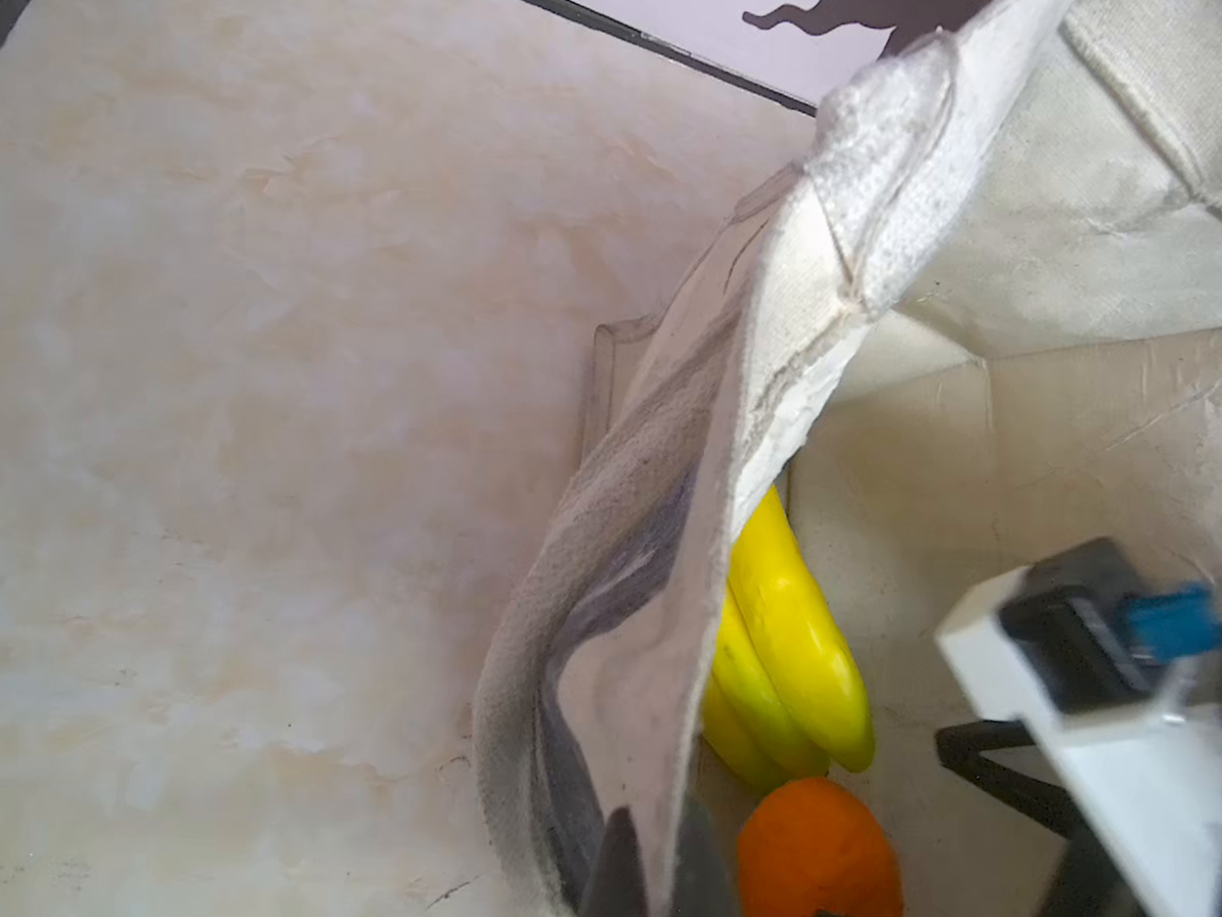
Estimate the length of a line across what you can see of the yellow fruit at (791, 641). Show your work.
Real size: about 3.5 cm
Endpoints: (760, 656), (835, 621)
Size in pixels = sqrt((835 - 760)^2 + (656 - 621)^2) = 83 px
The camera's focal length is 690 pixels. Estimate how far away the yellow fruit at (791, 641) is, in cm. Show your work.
Depth = focal length * real size / size in pixels = 690 * 3.5 / 83 = 29.1 cm
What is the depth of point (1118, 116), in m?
0.177
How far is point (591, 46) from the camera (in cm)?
50.3
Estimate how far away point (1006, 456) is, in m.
0.308
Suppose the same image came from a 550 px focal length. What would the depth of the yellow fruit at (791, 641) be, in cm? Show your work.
Depth = focal length * real size / size in pixels = 550 * 3.5 / 83 = 23.2 cm
